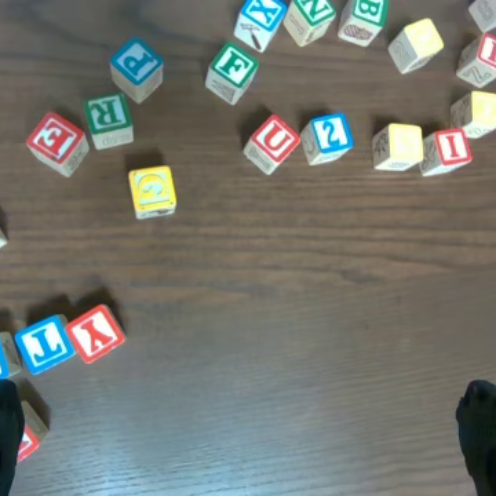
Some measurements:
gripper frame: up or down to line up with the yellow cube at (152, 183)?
down

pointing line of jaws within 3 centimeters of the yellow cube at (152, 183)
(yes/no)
no

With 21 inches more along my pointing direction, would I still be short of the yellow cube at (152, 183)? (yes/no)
no

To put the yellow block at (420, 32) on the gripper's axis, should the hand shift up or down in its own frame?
up

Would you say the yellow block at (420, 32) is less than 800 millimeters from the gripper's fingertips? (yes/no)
yes

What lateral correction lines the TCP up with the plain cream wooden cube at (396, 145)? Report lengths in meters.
right 0.131 meters

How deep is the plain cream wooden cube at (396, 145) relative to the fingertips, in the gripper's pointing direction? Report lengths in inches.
approximately 11.6 inches

